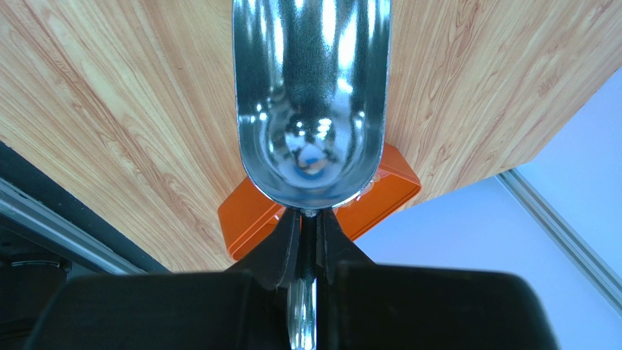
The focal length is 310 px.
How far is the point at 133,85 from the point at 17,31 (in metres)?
0.060

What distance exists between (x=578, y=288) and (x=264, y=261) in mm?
734

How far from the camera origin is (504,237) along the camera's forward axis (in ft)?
2.090

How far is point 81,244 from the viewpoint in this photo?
334 mm

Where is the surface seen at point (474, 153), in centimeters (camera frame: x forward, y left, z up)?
(50.7, -27.2, 3.3)

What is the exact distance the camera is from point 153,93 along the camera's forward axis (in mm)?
220

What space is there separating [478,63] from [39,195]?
1.459 ft

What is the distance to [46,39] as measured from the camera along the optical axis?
0.562ft

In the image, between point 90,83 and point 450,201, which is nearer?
point 90,83

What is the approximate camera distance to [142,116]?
9.08 inches

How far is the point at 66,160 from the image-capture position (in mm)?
237

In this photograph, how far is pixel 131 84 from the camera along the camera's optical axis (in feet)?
0.686

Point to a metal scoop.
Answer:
(311, 102)

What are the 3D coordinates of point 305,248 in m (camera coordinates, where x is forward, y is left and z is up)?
(0.105, 0.000, -0.025)

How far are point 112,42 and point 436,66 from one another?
0.274 metres

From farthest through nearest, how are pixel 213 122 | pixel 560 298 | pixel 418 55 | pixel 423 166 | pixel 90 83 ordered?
1. pixel 560 298
2. pixel 423 166
3. pixel 418 55
4. pixel 213 122
5. pixel 90 83

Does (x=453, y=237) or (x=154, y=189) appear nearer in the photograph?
(x=154, y=189)

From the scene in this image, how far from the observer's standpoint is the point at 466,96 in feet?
1.212
